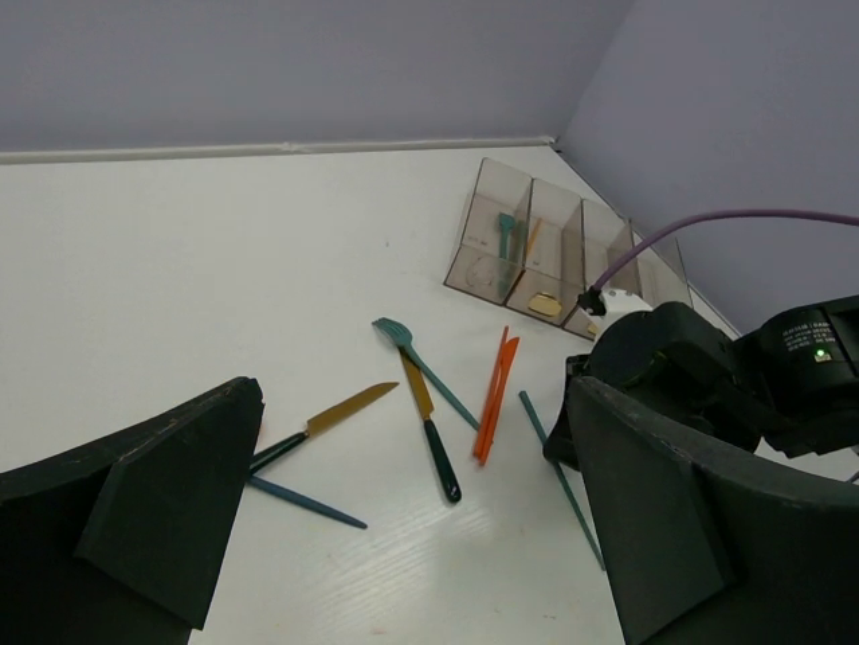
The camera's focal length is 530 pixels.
Tell me the distance from the viewpoint to the teal fork near (395, 329). Roughly is fine. Don't use digits.
Answer: Five hundred fifty-two millimetres.
In the left-right direction, how far is the teal fork near (395, 329) from the fingers? Roughly is fine. Don't use digits.
Answer: Left by thirty-three millimetres.
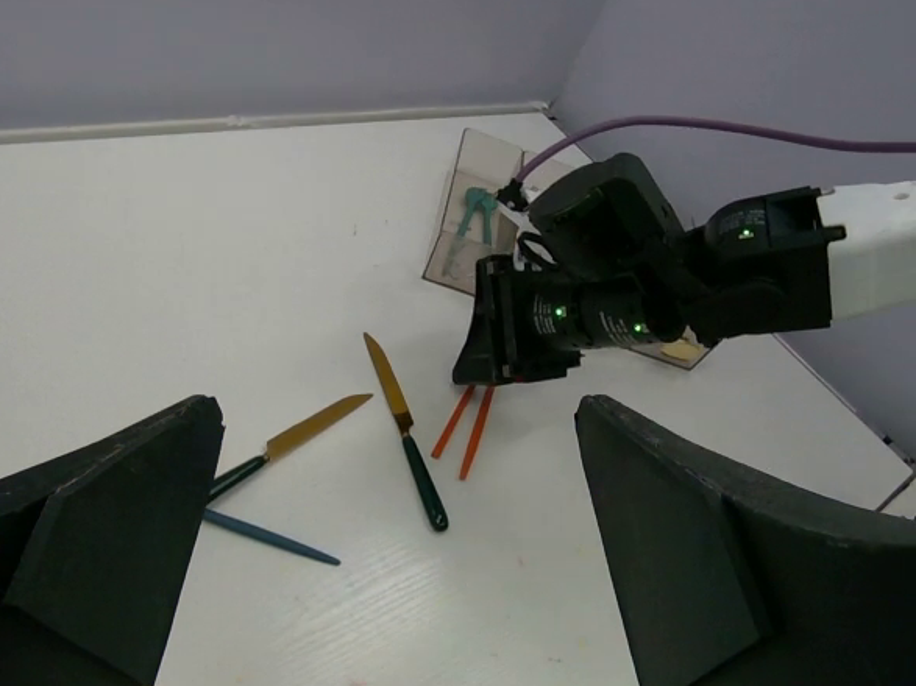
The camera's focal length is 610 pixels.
Tell me the distance from the viewpoint to the gold-bladed dark-handled knife near (394, 395). Roughly is fine. Don't use digits.
Answer: Five hundred twenty-one millimetres.
In the left-right direction, how far is the gold-bladed dark-handled knife near (394, 395) from the fingers? Roughly is fine. Don't use digits.
Answer: Left by seventeen millimetres.
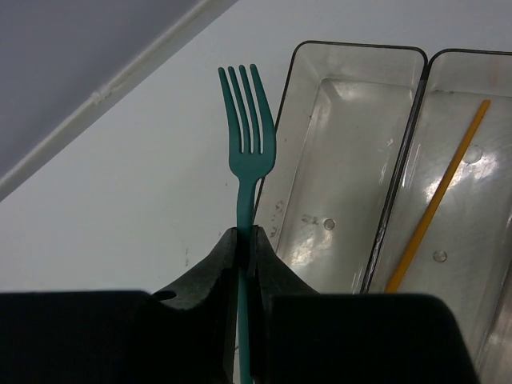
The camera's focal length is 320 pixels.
Tell me the distance from the viewpoint to the teal utensil. Roughly is fine. Don't use digits.
Answer: One hundred forty-nine millimetres.
